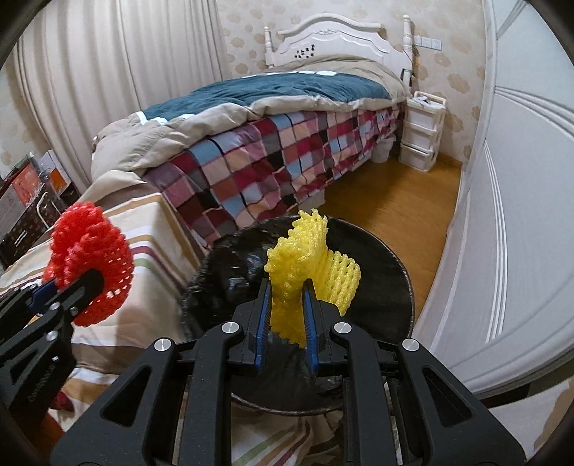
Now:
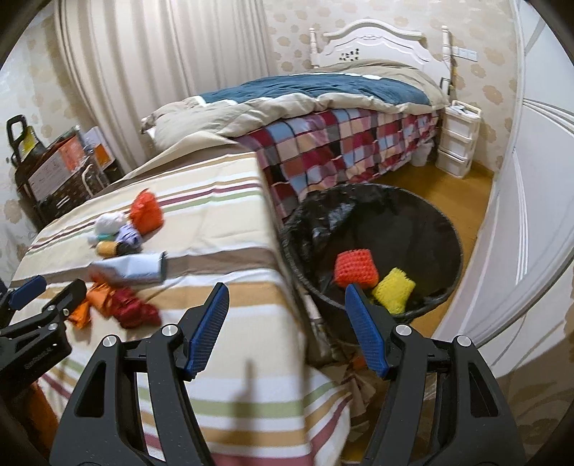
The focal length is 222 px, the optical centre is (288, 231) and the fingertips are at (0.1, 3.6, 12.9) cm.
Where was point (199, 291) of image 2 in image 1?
[90, 386]
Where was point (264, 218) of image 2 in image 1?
[141, 302]
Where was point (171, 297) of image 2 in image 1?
[75, 387]
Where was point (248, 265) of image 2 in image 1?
[121, 368]
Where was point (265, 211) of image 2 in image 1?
[148, 287]
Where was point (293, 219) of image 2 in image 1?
[198, 275]
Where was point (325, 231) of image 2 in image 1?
[242, 281]
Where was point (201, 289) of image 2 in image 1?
[91, 385]
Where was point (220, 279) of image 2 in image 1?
[102, 380]
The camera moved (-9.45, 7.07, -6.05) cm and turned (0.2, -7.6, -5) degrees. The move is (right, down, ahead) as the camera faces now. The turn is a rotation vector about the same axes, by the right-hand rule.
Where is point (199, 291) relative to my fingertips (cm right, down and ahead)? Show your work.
Same point in image 1: (90, 386)
Lens distortion: too large to triangulate
Estimated depth ≈ 17.9 cm
Right of the camera ≈ -7.8 cm
Down from the camera ≈ 5.2 cm
From the fingertips = (right, down, depth) - fingertips = (-7.8, 5.2, 17.9) - (0.1, 3.6, 12.9) = (-7.9, 1.6, 5.0) cm
Between the fingers? no
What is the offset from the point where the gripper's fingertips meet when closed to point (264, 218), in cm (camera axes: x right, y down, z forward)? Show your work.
Same point in image 1: (141, 302)
Lens distortion: too large to triangulate
Estimated depth ≈ 24.7 cm
Right of the camera = (x - centre x) * depth / focal length = (264 - 288) * 24.7 / 222 = -2.7 cm
Down from the camera = (y - centre y) * depth / focal length = (218 - 231) * 24.7 / 222 = -1.4 cm
From the fingertips = (right, down, depth) - fingertips = (-2.7, -1.4, 24.7) - (0.1, 3.6, 12.9) = (-2.8, -5.0, 11.8) cm
Between the fingers? no
